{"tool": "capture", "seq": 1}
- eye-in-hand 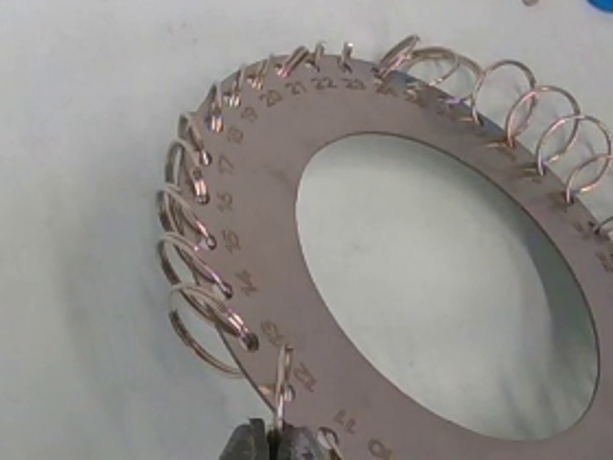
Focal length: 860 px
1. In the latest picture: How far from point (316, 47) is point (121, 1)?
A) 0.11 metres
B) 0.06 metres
B
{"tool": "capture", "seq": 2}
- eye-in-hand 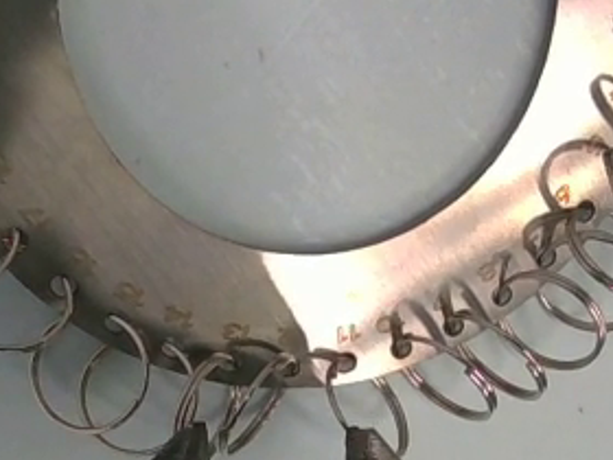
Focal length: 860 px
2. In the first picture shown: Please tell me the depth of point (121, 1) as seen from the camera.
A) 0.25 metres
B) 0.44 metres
A
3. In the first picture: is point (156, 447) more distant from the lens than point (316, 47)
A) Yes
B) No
B
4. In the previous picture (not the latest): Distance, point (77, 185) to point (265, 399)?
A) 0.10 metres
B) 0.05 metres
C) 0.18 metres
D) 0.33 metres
A
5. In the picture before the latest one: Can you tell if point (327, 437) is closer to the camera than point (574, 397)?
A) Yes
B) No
A
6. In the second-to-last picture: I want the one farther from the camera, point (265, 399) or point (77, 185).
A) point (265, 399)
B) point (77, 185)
B
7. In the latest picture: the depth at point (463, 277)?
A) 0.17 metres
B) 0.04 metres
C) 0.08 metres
A
